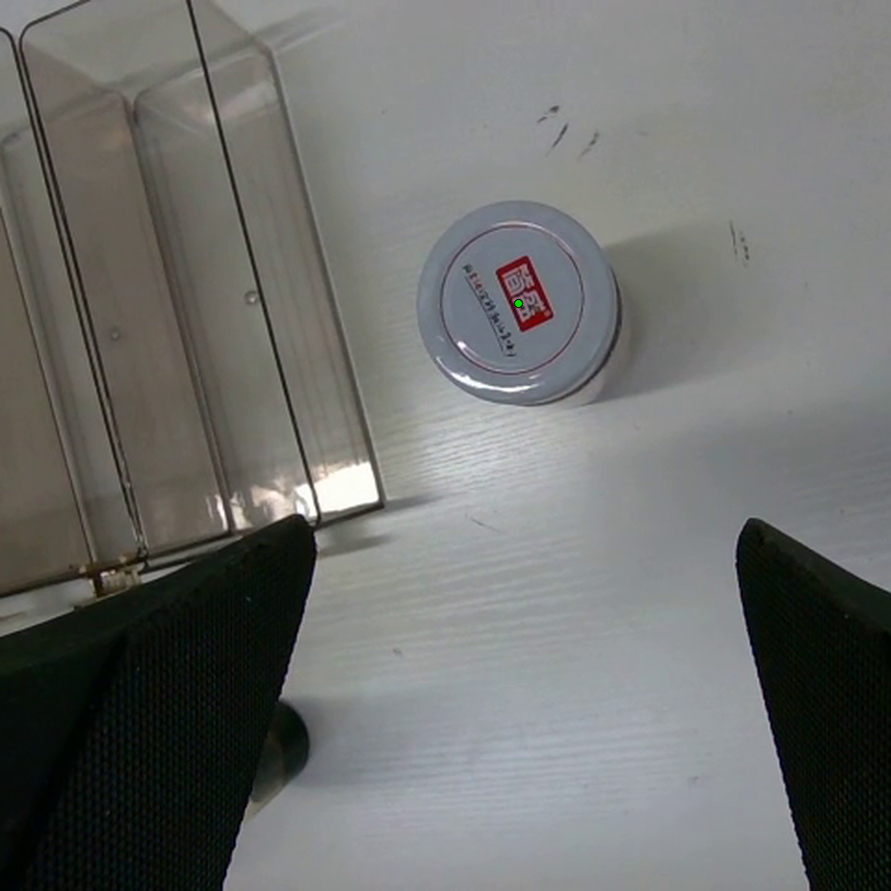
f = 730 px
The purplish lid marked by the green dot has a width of six centimetres.
